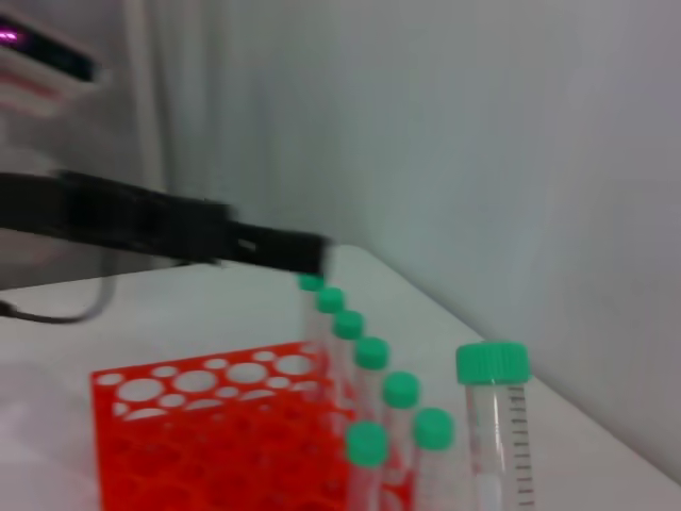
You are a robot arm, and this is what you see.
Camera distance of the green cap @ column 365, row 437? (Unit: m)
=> 0.295
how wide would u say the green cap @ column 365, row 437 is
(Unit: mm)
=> 19
